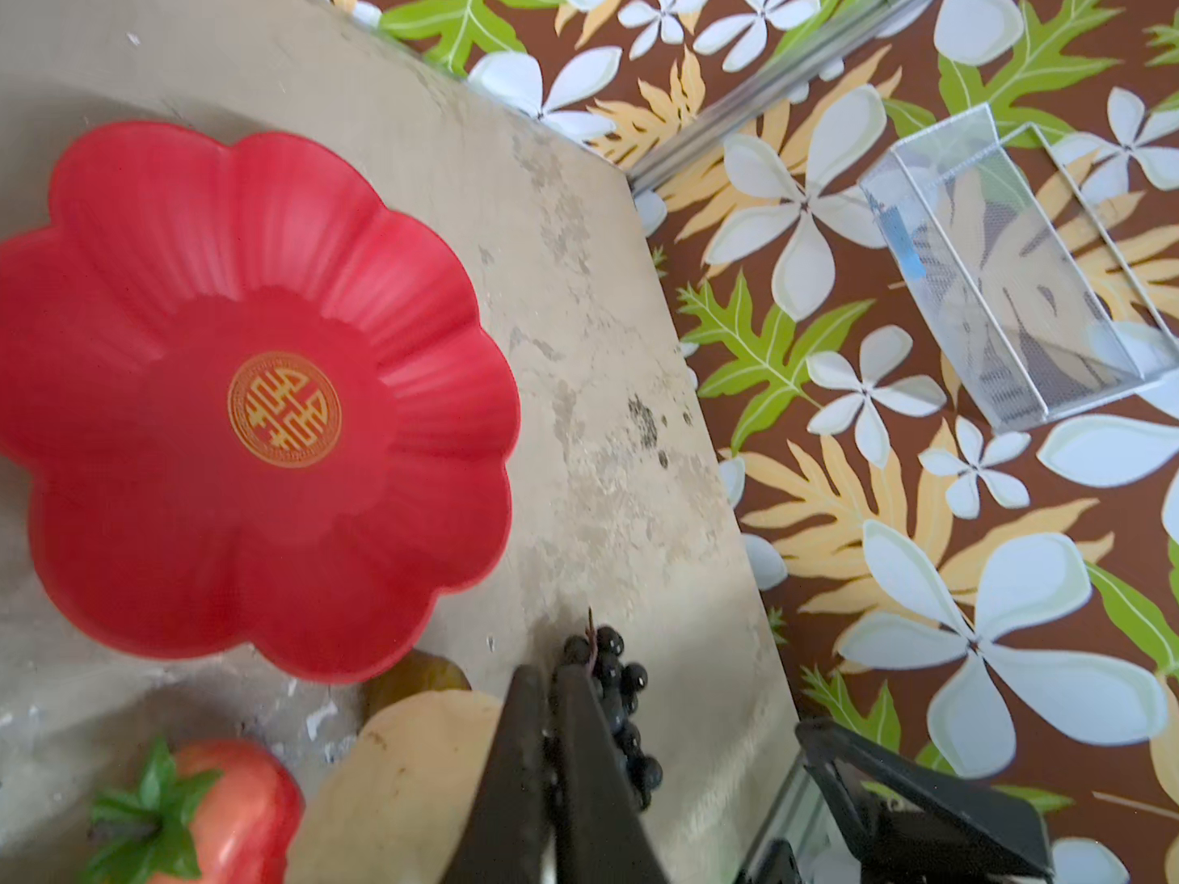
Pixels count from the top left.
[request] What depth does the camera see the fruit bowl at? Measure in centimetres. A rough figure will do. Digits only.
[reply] 28
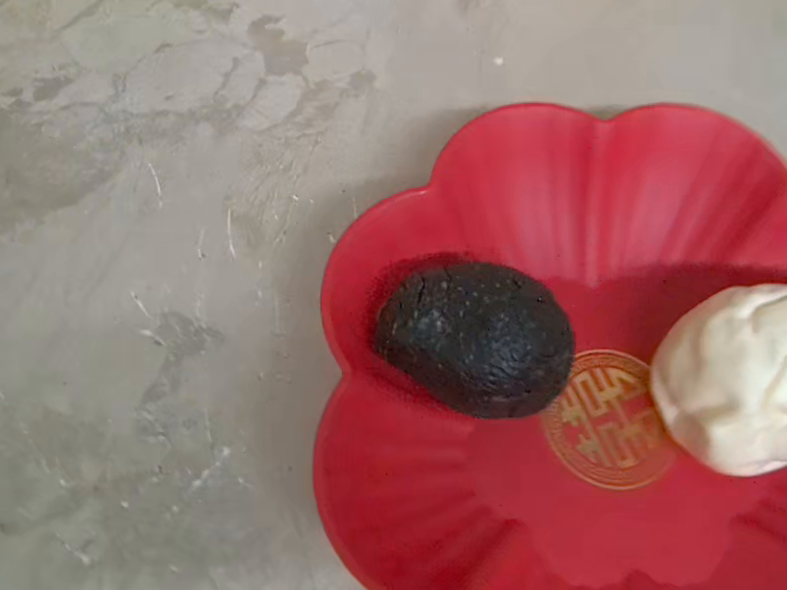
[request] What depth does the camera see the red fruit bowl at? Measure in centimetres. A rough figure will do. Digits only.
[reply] 26
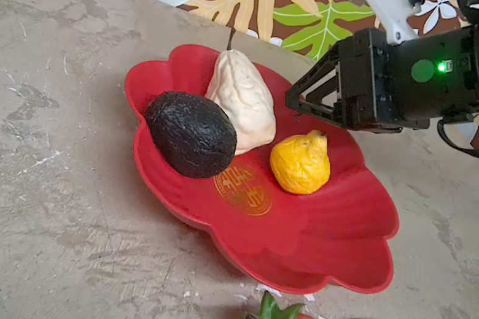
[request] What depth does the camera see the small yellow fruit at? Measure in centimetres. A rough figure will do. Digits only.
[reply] 38
